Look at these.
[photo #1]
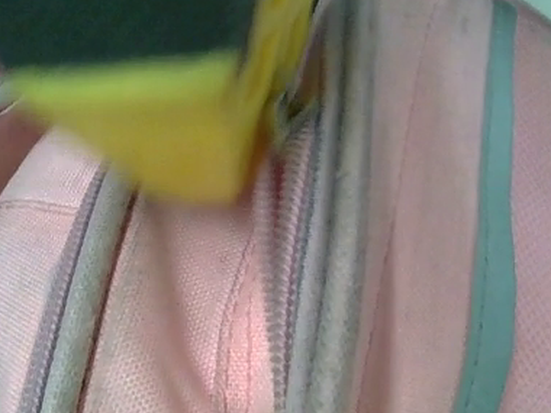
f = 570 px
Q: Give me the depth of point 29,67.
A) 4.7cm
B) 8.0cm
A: B)
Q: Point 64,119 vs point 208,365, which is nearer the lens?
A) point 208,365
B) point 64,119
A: B)
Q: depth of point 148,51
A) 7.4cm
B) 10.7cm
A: A)
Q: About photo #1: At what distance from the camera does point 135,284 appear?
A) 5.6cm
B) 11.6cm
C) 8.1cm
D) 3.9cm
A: B)
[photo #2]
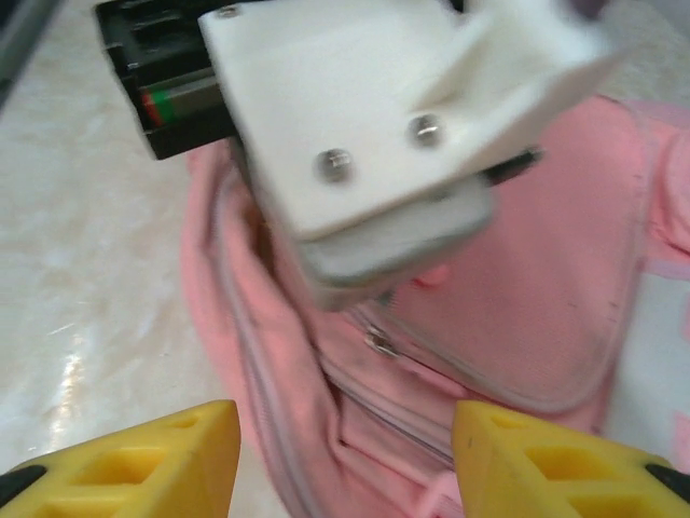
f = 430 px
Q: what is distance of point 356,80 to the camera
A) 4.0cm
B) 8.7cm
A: B)
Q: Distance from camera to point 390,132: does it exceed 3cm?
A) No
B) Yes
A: B)
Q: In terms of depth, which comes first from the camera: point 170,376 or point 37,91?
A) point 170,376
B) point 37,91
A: A)
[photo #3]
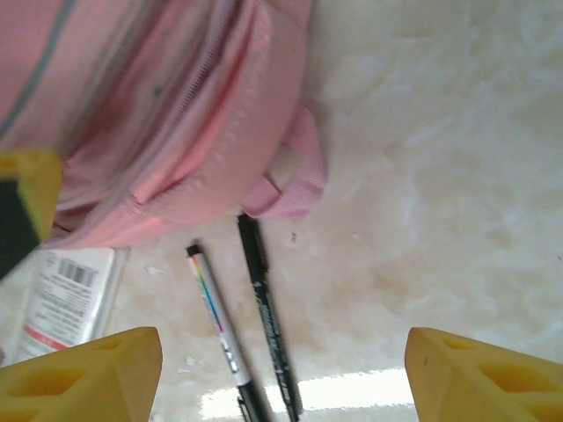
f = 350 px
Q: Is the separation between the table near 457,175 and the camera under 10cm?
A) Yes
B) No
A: B)
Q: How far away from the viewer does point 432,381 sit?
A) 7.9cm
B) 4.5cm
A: A)
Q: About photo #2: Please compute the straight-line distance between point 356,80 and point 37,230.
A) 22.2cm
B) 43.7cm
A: A)
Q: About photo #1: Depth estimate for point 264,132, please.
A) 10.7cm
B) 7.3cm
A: A)
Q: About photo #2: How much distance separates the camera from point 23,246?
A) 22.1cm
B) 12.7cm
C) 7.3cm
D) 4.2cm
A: A)
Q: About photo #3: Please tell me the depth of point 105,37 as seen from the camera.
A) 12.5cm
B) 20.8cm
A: B)
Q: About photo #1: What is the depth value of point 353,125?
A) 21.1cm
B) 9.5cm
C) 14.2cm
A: B)
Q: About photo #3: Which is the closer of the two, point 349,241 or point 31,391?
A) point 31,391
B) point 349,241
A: A)
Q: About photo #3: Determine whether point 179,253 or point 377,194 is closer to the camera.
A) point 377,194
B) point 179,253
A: A)
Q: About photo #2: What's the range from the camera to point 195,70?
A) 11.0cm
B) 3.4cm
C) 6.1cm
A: A)
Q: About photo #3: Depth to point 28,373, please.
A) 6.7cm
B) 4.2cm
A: A)
